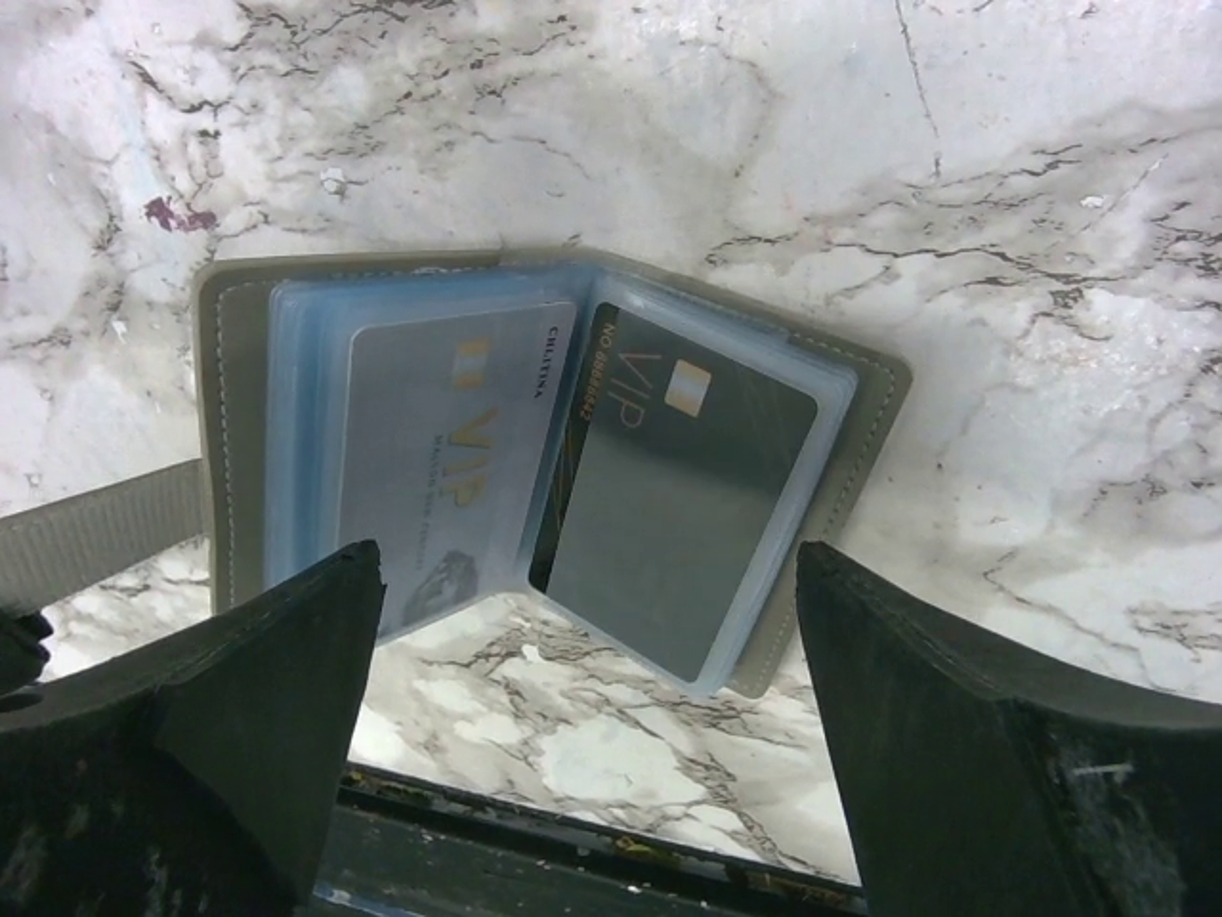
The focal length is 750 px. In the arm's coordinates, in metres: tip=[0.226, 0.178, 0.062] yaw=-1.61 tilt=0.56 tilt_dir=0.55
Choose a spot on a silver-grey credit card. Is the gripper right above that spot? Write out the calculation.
Silver-grey credit card: at (451, 396)
Spot straight below the gripper: (640, 489)
Gap right in the image ~ -0.033 m
Gap up in the image ~ 0.029 m
Image right, in the arm's axes = (cos(yaw), sin(yaw)) = (cos(-1.61), sin(-1.61)) = (-0.039, -0.999)
Image up, in the arm's axes = (-sin(yaw), cos(yaw)) = (0.999, -0.039)
Move = gap right * image right + gap up * image up = -0.033 * (-0.039, -0.999) + 0.029 * (0.999, -0.039) = (0.030, 0.032) m
Target = tip + move = (0.226, 0.178) + (0.030, 0.032) = (0.256, 0.210) m
Length of the move = sqrt(0.030**2 + 0.032**2) = 0.044 m
Lined up (within 0.02 m)? 0.044 >= 0.02, so no
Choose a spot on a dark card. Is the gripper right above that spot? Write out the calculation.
Dark card: at (684, 440)
Spot straight below the gripper: (640, 489)
Gap right in the image ~ 0.011 m
Gap up in the image ~ 0.014 m
Image right, in the arm's axes = (cos(yaw), sin(yaw)) = (cos(-1.61), sin(-1.61)) = (-0.039, -0.999)
Image up, in the arm's axes = (-sin(yaw), cos(yaw)) = (0.999, -0.039)
Move = gap right * image right + gap up * image up = 0.011 * (-0.039, -0.999) + 0.014 * (0.999, -0.039) = (0.014, -0.012) m
Target = tip + move = (0.226, 0.178) + (0.014, -0.012) = (0.240, 0.166) m
Length of the move = sqrt(0.014**2 + (-0.012)**2) = 0.018 m
Lined up (within 0.02 m)? 0.018 < 0.02, so yes
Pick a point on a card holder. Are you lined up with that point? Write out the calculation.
Card holder: at (249, 300)
Spot straight below the gripper: (640, 489)
Gap right in the image ~ -0.051 m
Gap up in the image ~ 0.054 m
Image right, in the arm's axes = (cos(yaw), sin(yaw)) = (cos(-1.61), sin(-1.61)) = (-0.039, -0.999)
Image up, in the arm's axes = (-sin(yaw), cos(yaw)) = (0.999, -0.039)
Move = gap right * image right + gap up * image up = -0.051 * (-0.039, -0.999) + 0.054 * (0.999, -0.039) = (0.056, 0.049) m
Target = tip + move = (0.226, 0.178) + (0.056, 0.049) = (0.282, 0.227) m
Length of the move = sqrt(0.056**2 + 0.049**2) = 0.074 m
Lined up (within 0.02 m)? 0.074 >= 0.02, so no
